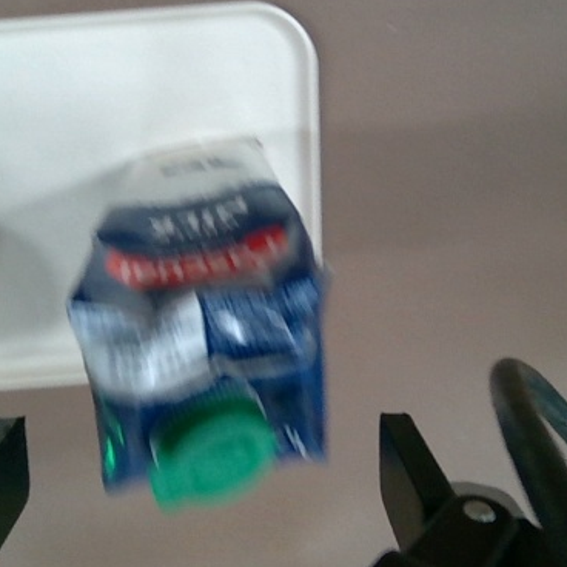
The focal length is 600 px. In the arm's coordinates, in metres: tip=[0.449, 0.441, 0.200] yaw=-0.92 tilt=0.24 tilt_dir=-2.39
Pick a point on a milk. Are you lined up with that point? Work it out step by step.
Milk: pixel (207, 338)
Spot straight below the gripper: (203, 424)
Gap right in the picture: about 0.003 m
Gap up in the picture: about 0.028 m
Picture right, in the arm's axes = (cos(yaw), sin(yaw)) = (cos(-0.92), sin(-0.92)) = (0.606, -0.796)
Picture up, in the arm's axes = (-sin(yaw), cos(yaw)) = (0.796, 0.606)
Move = gap right * picture right + gap up * picture up = 0.003 * (0.606, -0.796) + 0.028 * (0.796, 0.606) = (0.024, 0.015) m
New position = tip + move = (0.449, 0.441) + (0.024, 0.015) = (0.473, 0.456) m
Distance to move = sqrt(0.024^2 + 0.015^2) = 0.028 m
Lined up (within 0.02 m)? 0.028 >= 0.02, so no
